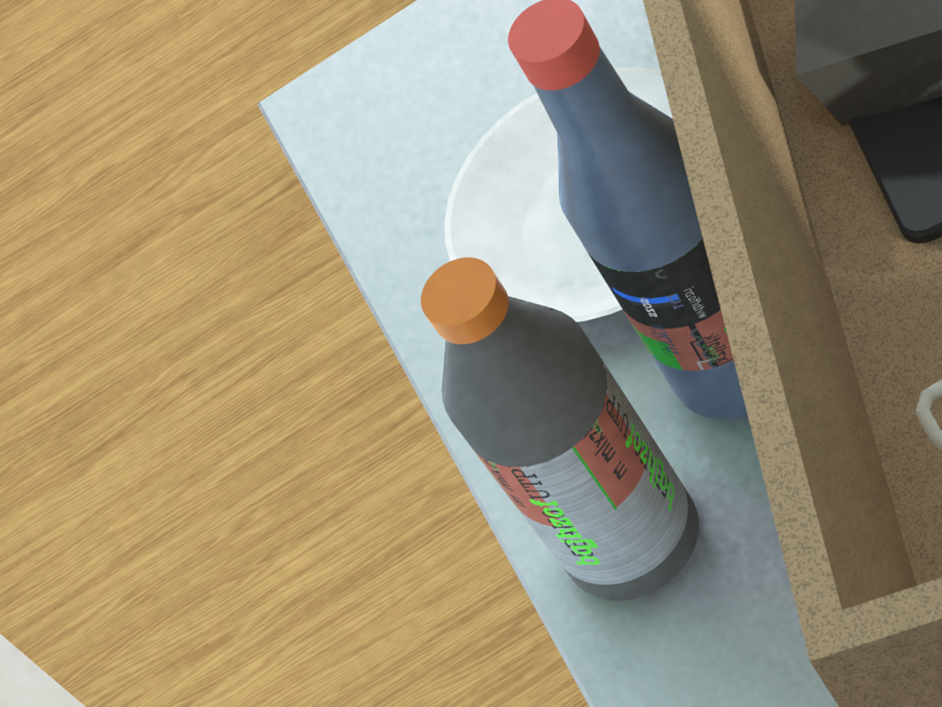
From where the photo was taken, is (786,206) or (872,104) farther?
(872,104)

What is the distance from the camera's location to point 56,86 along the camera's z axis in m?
2.852

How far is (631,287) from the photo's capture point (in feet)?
3.369

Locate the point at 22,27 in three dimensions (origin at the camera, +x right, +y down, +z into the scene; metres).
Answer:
(-0.513, -0.372, 2.930)

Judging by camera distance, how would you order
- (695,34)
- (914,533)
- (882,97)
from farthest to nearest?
1. (882,97)
2. (914,533)
3. (695,34)

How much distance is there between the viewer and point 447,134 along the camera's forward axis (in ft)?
4.122

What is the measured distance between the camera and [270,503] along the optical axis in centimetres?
241.2

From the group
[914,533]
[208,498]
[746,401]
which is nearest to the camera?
[746,401]

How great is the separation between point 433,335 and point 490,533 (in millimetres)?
1118

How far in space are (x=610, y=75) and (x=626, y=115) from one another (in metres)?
0.020

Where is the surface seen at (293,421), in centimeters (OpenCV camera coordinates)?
(-17.0, 6.5, 245.5)

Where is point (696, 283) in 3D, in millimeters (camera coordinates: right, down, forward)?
(90, -28, 1025)

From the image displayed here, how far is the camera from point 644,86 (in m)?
1.196

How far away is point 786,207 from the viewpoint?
41.35 inches

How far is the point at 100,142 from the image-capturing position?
2774 millimetres

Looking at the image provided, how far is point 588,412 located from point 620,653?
13.1 cm

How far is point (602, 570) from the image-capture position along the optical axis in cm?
105.2

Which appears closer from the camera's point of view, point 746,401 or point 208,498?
point 746,401

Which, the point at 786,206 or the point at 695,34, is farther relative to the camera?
the point at 786,206

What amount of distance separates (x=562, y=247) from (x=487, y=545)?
112.8 centimetres

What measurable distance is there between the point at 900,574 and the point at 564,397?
0.478ft

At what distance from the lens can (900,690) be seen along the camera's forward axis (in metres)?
0.794

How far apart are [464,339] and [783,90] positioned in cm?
30.5
